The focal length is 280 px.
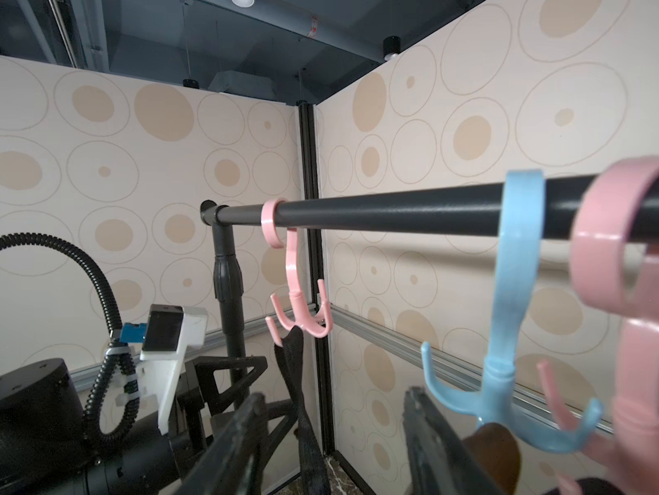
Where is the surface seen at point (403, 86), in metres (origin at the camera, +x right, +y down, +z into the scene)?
(0.135, -0.271, 0.494)

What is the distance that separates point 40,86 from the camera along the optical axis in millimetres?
467

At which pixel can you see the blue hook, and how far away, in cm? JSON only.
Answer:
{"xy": [515, 300], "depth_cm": 8.6}

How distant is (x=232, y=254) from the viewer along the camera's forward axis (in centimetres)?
33.3

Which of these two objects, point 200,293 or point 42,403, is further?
point 200,293

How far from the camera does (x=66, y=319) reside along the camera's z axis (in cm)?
51.2

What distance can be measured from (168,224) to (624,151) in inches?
28.26

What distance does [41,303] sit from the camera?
49.1 cm

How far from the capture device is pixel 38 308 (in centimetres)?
48.9

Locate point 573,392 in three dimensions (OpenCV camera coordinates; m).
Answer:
(0.312, 0.172, 0.346)

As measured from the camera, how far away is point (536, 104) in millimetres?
336

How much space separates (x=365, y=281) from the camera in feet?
2.13

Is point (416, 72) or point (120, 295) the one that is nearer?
point (416, 72)

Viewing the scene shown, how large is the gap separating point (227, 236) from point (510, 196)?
11.76 inches

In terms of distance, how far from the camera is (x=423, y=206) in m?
0.11

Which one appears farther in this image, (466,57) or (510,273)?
(466,57)

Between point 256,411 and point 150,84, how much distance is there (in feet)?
2.20

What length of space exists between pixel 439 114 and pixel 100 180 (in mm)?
614
